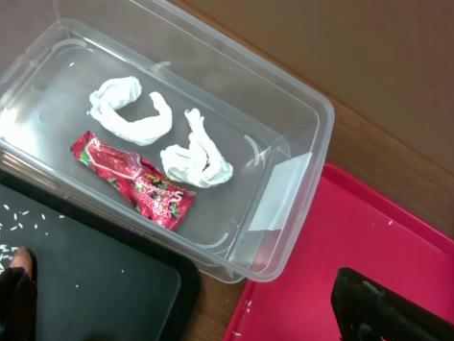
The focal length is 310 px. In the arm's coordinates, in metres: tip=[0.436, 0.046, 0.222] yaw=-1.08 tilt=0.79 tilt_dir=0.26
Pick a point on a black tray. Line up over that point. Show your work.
Black tray: pixel (120, 284)
Where the gripper would land: (130, 276)
Gap right in the image ≈ -0.009 m
Gap up in the image ≈ -0.008 m
Image right, in the arm's axes = (cos(yaw), sin(yaw)) = (cos(-1.08), sin(-1.08)) = (0.471, -0.882)
Image up, in the arm's axes = (-sin(yaw), cos(yaw)) = (0.882, 0.471)
Move = gap right * image right + gap up * image up = -0.009 * (0.471, -0.882) + (-0.008) * (0.882, 0.471) = (-0.011, 0.004) m
Target = tip + move = (0.436, 0.046) + (-0.011, 0.004) = (0.425, 0.050) m
Length of the move = sqrt((-0.011)^2 + 0.004^2) = 0.012 m
Lined up already (within 0.02 m)? 0.012 < 0.02, so yes
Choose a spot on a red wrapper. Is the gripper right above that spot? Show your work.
Red wrapper: pixel (162, 201)
Where the gripper would land: (130, 276)
Gap right in the image ≈ 0.028 m
Gap up in the image ≈ 0.074 m
Image right, in the arm's axes = (cos(yaw), sin(yaw)) = (cos(-1.08), sin(-1.08)) = (0.471, -0.882)
Image up, in the arm's axes = (-sin(yaw), cos(yaw)) = (0.882, 0.471)
Move = gap right * image right + gap up * image up = 0.028 * (0.471, -0.882) + 0.074 * (0.882, 0.471) = (0.078, 0.010) m
Target = tip + move = (0.436, 0.046) + (0.078, 0.010) = (0.514, 0.056) m
Length of the move = sqrt(0.078^2 + 0.010^2) = 0.079 m
Lined up (within 0.02 m)? 0.079 >= 0.02, so no
